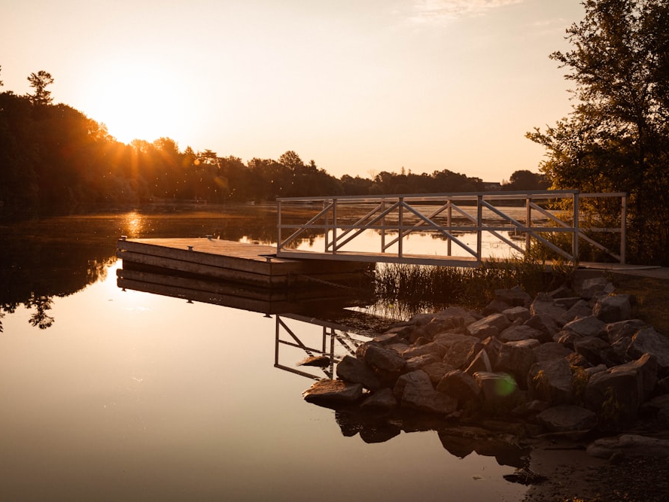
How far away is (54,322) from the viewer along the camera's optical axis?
1117cm

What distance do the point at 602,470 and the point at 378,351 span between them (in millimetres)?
2840

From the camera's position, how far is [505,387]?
6451mm

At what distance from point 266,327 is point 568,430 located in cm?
615

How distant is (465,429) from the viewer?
618cm

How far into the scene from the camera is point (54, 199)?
73966 mm

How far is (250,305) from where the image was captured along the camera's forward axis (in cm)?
1325

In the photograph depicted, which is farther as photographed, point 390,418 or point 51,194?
point 51,194

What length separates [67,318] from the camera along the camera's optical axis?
11564 mm

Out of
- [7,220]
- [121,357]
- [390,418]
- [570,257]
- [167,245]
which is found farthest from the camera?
[7,220]

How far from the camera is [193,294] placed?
1446 cm

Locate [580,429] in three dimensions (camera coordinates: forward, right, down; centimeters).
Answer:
(586, 222, 161)

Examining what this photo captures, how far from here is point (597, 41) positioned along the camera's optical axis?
12517 millimetres

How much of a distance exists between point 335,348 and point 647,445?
4.97 m

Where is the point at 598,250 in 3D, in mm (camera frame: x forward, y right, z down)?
(11989, 4861, -14)

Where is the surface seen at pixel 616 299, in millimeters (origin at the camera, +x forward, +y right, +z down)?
(8031, 3477, 603)

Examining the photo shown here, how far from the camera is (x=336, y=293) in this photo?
14880 millimetres

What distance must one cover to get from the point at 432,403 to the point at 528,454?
48.3 inches

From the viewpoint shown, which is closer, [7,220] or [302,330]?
[302,330]

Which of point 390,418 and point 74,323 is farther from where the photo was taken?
point 74,323

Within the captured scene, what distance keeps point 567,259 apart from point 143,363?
23.0 ft

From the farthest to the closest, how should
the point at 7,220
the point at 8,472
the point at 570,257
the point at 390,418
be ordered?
the point at 7,220 > the point at 570,257 > the point at 390,418 > the point at 8,472

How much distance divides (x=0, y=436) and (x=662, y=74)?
1164cm
